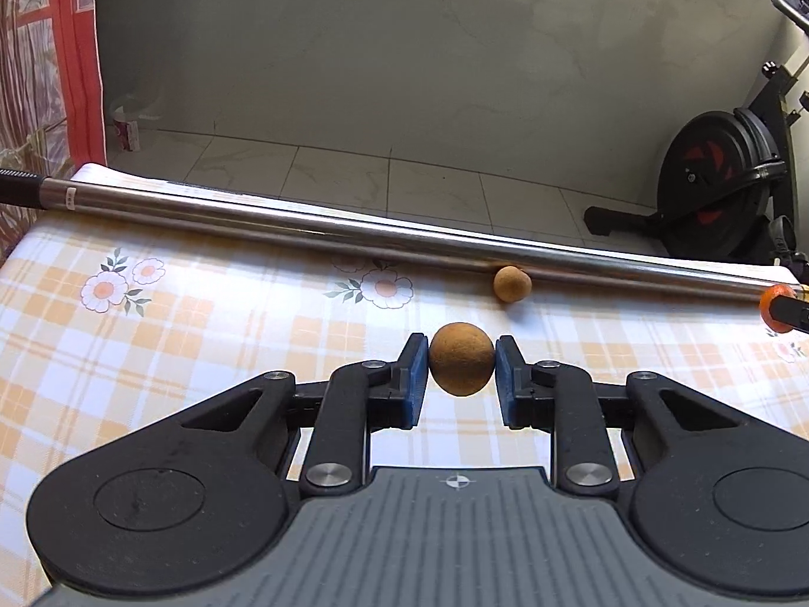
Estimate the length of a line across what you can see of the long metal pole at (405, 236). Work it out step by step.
Actual span ≈ 2.9 cm
Endpoints: (402, 260), (407, 223)
Span in pixels = √((407 − 402)² + (260 − 223)²) = 37 px
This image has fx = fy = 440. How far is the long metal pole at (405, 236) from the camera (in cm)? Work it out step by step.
Depth = focal length × actual span ÷ span in pixels = 440 × 2.9 ÷ 37 = 34.5 cm
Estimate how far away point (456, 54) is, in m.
1.182
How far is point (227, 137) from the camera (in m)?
1.251
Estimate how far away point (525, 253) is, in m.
0.352
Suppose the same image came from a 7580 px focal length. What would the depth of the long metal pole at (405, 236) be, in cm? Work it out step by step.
Depth = focal length × actual span ÷ span in pixels = 7580 × 2.9 ÷ 37 = 594.1 cm
